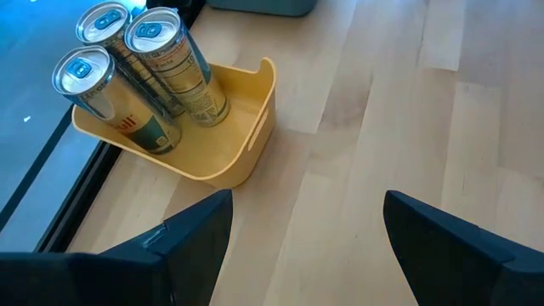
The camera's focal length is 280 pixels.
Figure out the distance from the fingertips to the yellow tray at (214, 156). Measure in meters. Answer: 0.240
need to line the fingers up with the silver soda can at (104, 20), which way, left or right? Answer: left
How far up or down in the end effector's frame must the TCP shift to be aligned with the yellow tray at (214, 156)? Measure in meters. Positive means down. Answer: 0.060
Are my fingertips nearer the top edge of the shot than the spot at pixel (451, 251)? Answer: yes
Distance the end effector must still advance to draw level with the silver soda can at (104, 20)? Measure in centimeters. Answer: 18.7
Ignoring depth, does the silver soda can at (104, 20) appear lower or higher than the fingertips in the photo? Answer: higher
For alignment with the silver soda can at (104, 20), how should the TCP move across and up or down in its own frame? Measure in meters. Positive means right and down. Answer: (-0.170, -0.087)
